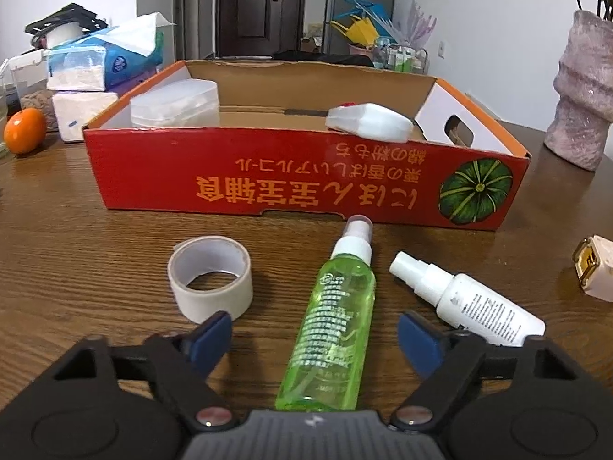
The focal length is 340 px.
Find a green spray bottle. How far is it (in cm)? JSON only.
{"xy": [336, 320], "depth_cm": 14.6}
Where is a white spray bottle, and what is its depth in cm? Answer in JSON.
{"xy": [468, 298], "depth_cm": 16.7}
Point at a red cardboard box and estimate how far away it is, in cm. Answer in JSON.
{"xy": [271, 183], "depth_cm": 22.7}
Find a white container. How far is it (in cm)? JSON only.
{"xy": [176, 103], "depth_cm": 21.2}
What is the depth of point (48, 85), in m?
0.295
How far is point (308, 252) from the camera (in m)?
0.224
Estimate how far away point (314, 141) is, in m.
0.207
